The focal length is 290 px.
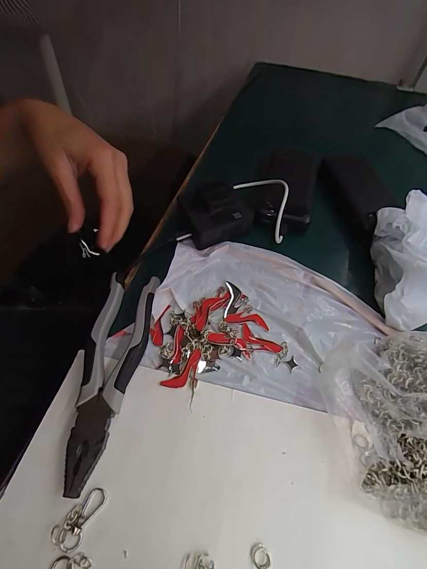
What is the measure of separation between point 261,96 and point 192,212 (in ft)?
2.362

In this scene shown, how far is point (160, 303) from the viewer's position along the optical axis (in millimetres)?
311

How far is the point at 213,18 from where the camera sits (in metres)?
0.736

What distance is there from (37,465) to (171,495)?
0.362 feet

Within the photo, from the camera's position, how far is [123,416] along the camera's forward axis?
0.256 meters

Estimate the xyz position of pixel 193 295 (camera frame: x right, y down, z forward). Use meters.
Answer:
(-0.023, 0.012, 0.328)

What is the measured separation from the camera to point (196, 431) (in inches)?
10.07

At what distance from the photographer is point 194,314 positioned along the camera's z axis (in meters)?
0.315

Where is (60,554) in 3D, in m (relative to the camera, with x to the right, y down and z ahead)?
(-0.107, 0.189, 0.205)

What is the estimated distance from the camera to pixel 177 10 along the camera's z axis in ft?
2.434

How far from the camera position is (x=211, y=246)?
0.371m

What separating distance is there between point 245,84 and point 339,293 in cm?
75.7

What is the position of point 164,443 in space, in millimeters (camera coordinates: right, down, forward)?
(-41, 135, 250)

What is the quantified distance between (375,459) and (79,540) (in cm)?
23.2

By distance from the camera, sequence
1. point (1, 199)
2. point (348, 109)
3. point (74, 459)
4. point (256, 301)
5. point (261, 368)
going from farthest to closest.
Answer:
point (348, 109) > point (1, 199) > point (256, 301) > point (261, 368) > point (74, 459)

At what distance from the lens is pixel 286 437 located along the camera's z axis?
25.3 centimetres

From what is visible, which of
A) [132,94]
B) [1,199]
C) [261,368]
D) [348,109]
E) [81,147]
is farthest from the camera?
[132,94]

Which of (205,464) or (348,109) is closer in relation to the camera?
(205,464)

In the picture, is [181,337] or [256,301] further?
[256,301]

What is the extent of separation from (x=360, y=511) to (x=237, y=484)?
0.312 ft

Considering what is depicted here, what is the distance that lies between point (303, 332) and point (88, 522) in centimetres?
24.0

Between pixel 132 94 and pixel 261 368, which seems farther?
pixel 132 94

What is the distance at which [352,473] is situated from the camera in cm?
23.8
